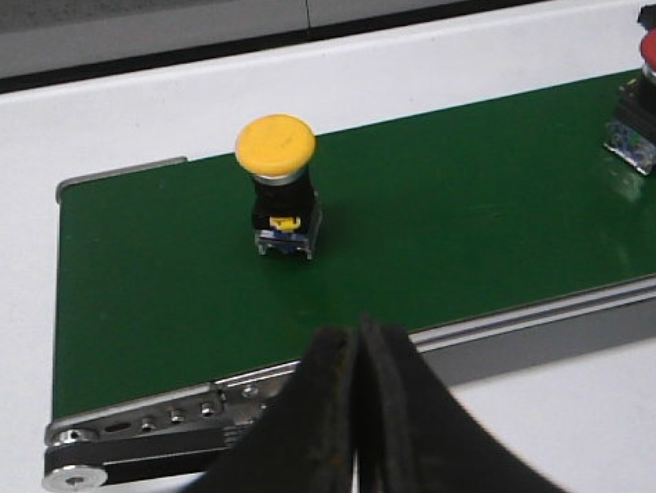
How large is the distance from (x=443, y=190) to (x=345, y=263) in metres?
0.075

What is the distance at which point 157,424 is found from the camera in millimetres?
331

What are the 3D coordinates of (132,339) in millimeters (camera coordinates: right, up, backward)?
(-97, -46, -348)

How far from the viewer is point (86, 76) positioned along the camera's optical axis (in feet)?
1.937

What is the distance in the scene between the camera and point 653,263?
349 mm

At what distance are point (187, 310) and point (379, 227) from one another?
11.2cm

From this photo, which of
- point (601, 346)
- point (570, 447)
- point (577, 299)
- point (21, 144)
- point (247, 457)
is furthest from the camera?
point (21, 144)

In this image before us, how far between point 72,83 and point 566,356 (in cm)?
44.1

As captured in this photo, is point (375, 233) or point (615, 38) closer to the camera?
point (375, 233)

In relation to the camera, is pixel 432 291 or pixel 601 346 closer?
pixel 432 291

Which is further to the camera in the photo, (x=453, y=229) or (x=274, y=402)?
(x=453, y=229)

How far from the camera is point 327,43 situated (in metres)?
0.586

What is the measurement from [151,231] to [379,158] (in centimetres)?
13.9

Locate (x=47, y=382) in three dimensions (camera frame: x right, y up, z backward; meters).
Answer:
(-0.164, -0.080, -0.415)

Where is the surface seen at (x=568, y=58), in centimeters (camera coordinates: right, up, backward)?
(19.8, 15.5, -55.3)

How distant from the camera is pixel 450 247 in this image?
366mm

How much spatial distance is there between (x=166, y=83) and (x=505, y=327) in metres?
0.359

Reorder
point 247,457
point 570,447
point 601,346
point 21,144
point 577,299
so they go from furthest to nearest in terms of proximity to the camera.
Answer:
point 21,144 > point 601,346 > point 570,447 > point 577,299 > point 247,457

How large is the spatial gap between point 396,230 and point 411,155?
58mm

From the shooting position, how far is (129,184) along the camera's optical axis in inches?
16.18

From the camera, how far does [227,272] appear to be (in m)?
0.368

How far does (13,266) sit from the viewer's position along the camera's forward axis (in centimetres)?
46.5

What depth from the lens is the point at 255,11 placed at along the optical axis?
0.560 metres
